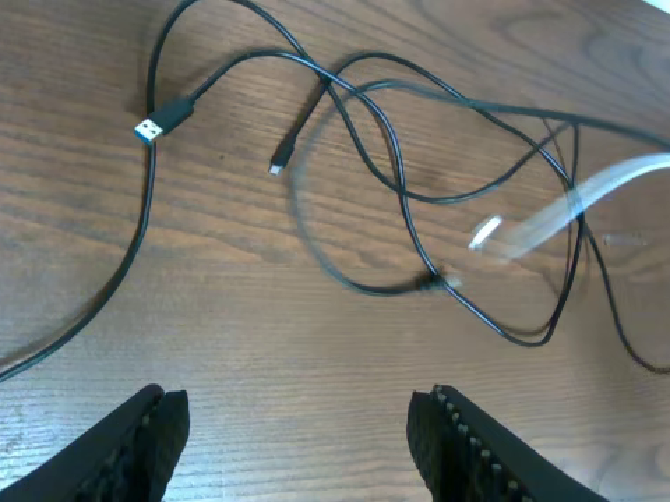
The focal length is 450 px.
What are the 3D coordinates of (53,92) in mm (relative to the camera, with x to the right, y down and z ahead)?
(-171, -96, 261)

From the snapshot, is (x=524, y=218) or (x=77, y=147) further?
(x=524, y=218)

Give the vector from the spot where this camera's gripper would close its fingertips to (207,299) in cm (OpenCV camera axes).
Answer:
(-7.7, -0.2, 20.2)

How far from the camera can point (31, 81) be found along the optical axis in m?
0.256

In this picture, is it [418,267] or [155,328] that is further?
[418,267]

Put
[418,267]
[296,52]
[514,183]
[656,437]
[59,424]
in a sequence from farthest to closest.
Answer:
1. [656,437]
2. [514,183]
3. [418,267]
4. [296,52]
5. [59,424]

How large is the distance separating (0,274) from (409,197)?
295 millimetres

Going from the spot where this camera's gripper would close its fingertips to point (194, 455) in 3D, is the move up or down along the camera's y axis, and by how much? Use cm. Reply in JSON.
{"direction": "down", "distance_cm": 9.8}

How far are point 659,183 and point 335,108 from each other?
0.451 m

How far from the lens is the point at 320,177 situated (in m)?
0.347

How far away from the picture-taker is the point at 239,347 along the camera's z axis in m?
0.306

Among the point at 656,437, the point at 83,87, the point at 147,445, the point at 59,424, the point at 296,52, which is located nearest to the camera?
the point at 147,445

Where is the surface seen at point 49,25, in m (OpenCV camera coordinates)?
(-0.175, -0.138, 0.263)

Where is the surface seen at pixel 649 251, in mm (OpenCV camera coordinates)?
(366, 1, 554)

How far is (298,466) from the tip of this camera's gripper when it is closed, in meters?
0.255

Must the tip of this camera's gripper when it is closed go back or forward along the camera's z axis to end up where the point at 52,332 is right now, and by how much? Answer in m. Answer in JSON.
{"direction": "forward", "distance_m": 0.156}

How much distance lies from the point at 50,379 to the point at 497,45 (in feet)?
1.556

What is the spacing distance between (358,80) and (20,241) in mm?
271

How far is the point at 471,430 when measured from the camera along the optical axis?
7.3 cm

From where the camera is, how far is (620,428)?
50.1 centimetres

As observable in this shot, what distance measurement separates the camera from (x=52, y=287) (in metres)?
0.253

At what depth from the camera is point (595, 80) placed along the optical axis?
1.743 feet

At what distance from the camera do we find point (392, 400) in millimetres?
363

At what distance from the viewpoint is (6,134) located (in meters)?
0.247

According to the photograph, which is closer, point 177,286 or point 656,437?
point 177,286

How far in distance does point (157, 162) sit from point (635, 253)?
528mm

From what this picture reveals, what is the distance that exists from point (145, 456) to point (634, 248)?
60.3 cm
